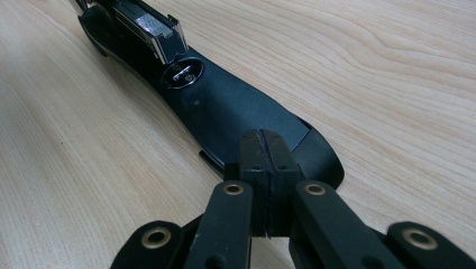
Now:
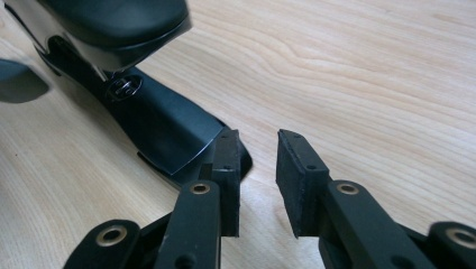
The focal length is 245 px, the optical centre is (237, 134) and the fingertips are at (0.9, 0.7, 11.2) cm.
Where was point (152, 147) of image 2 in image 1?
[216, 146]
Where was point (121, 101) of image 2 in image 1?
[179, 89]
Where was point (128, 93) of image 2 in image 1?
[187, 80]
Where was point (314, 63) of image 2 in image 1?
[409, 55]
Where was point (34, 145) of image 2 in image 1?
[80, 133]
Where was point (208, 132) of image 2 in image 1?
[291, 134]
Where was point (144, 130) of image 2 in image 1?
[208, 126]
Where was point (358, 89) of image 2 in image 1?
[472, 90]
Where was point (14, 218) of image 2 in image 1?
[61, 216]
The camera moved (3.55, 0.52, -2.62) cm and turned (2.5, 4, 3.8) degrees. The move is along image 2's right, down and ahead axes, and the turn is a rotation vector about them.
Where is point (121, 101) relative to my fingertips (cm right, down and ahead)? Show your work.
Same point in image 1: (179, 89)
Lens distortion: small
Corrected for the turn = (179, 89) rotated by (-2.5, -4, -3.8) degrees = (159, 104)
Shift in x = 159 - 121 = 38 px
Pixels from centre = 159 - 237 = -78 px
Depth = (focal length * move right - pixels from centre * move ahead) / shift = (245 * 3.55 - (-78) * (-2.62)) / 38 = (869.75 - 204.36) / 38 = 665.39 / 38 = 17.5 cm
Right of the camera = (x - centre x) * depth / focal length = (121 - 237) * 17.5 / 245 = -8.3 cm
Down from the camera = (y - centre y) * depth / focal length = (101 - 134) * 17.5 / 245 = -2.4 cm
Offset = (right, down, depth) - fingertips = (-8.3, -2.4, 17.5) - (0.9, 0.7, 11.2) = (-9.2, -3.1, 6.3) cm
Between the fingers? no
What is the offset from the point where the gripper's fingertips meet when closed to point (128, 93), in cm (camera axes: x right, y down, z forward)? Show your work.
Same point in image 1: (187, 80)
Lens distortion: small
Corrected for the turn = (187, 80) rotated by (-2.5, -4, -3.8) degrees = (166, 94)
Shift in x = 166 - 128 = 38 px
Pixels from centre = 166 - 237 = -71 px
Depth = (focal length * move right - pixels from centre * move ahead) / shift = (245 * 3.55 - (-71) * (-2.62)) / 38 = (869.75 - 186.02) / 38 = 683.73 / 38 = 18.0 cm
Right of the camera = (x - centre x) * depth / focal length = (128 - 237) * 18.0 / 245 = -8.0 cm
Down from the camera = (y - centre y) * depth / focal length = (93 - 134) * 18.0 / 245 = -3.0 cm
Offset = (right, down, depth) - fingertips = (-8.0, -3.0, 18.0) - (0.9, 0.7, 11.2) = (-8.9, -3.7, 6.8) cm
Between the fingers? no
